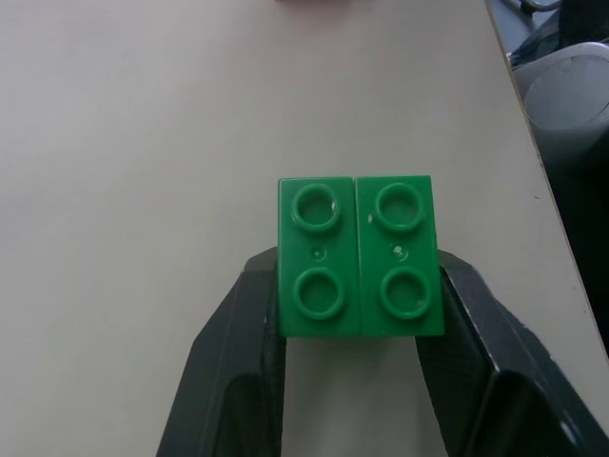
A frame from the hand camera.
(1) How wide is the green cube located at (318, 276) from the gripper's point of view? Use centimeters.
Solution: ~1.7 centimeters
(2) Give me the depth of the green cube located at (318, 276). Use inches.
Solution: ~3.0 inches
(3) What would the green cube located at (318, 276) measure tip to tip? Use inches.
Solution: ~1.3 inches
